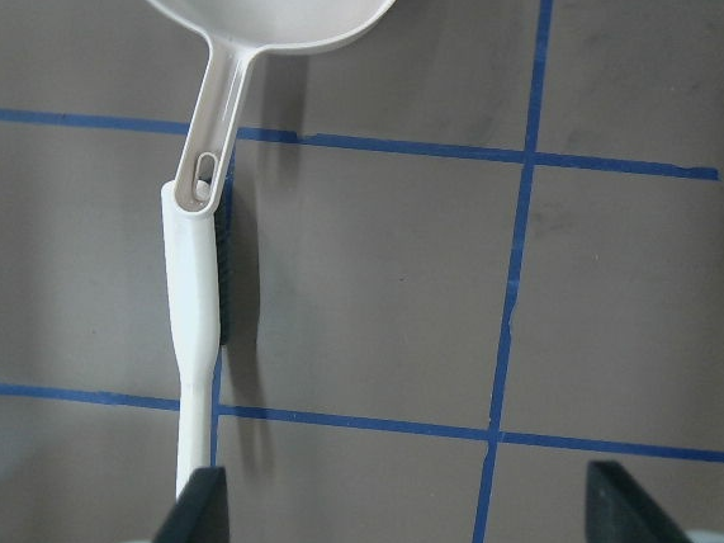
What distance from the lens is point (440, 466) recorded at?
0.51m

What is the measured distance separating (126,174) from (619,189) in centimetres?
40.2

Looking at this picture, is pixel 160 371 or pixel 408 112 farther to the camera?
pixel 160 371

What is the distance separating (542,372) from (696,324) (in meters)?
0.13

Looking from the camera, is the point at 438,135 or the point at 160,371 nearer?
the point at 438,135

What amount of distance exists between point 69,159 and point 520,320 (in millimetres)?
396

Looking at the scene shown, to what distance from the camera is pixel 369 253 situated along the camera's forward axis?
1.594ft

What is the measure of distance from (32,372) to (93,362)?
0.06 m

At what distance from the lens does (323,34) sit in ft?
1.50

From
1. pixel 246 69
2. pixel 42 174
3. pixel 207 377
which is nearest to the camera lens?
pixel 246 69

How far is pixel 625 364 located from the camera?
19.43 inches

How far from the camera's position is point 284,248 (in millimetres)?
487

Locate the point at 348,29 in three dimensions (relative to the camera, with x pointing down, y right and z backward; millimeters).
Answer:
(-190, -11, -456)

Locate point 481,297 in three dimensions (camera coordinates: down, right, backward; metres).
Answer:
(0.022, 0.099, -0.489)

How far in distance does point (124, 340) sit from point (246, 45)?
26.6 centimetres

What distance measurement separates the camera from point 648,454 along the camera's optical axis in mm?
506

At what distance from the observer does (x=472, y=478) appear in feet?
1.69

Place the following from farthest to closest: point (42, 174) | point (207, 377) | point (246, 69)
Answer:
point (42, 174), point (207, 377), point (246, 69)

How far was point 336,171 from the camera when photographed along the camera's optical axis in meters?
0.47

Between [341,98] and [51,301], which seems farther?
[51,301]

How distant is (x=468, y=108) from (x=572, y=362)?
22.8 centimetres

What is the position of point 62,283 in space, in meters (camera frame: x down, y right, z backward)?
(0.010, -0.254, -0.499)

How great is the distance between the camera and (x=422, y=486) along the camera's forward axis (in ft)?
1.70
